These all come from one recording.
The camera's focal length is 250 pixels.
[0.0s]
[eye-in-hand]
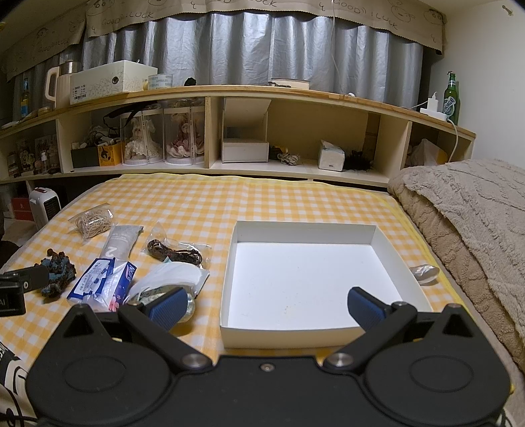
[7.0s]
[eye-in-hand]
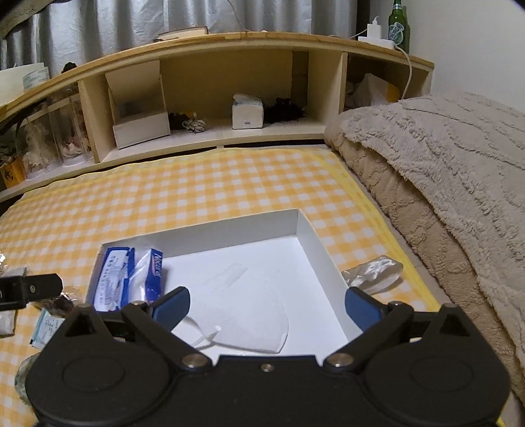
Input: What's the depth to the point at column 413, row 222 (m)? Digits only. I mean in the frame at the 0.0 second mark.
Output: 0.653
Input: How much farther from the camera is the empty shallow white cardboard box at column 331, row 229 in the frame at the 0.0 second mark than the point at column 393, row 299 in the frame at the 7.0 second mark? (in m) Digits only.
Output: 0.228
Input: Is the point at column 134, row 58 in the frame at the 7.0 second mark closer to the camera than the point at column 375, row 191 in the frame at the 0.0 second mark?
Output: Yep
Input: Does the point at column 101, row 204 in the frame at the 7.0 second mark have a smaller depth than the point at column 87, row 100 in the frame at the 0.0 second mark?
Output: Yep
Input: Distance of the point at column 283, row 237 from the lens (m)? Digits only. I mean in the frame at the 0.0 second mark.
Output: 0.529
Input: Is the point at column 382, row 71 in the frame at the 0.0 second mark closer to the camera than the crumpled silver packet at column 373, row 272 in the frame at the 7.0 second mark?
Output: Nope
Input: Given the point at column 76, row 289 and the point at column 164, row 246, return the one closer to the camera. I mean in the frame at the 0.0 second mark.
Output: point at column 76, row 289
